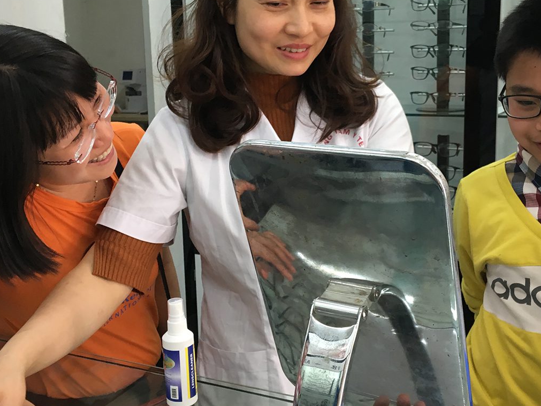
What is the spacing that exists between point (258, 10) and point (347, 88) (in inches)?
9.3

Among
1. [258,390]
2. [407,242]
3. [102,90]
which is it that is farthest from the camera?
[102,90]

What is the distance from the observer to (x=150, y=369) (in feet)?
3.40

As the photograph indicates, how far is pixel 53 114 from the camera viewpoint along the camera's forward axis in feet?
3.42

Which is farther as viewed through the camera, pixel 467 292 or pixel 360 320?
pixel 467 292

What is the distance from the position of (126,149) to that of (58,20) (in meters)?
1.49

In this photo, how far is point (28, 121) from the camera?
103 cm

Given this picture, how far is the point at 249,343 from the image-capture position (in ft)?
4.07

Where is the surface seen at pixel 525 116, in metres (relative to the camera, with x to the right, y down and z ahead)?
(0.45, -0.15, 1.10)

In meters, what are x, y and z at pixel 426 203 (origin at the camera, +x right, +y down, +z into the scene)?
(0.12, 0.00, 0.49)

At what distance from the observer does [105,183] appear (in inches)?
50.2

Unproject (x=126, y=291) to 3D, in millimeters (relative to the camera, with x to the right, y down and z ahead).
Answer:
(-238, 145, 1064)

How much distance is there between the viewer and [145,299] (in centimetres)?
127

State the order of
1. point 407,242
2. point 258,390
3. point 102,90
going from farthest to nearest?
point 102,90
point 258,390
point 407,242

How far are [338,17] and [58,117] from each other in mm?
517

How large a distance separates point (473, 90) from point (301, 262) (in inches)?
57.3

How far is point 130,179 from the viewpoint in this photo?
1085 millimetres

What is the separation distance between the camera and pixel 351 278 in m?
0.57

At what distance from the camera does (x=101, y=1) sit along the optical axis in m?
2.37

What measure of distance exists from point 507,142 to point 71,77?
4.80 ft

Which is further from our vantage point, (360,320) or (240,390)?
(240,390)

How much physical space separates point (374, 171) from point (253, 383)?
858 mm

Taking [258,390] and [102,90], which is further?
[102,90]
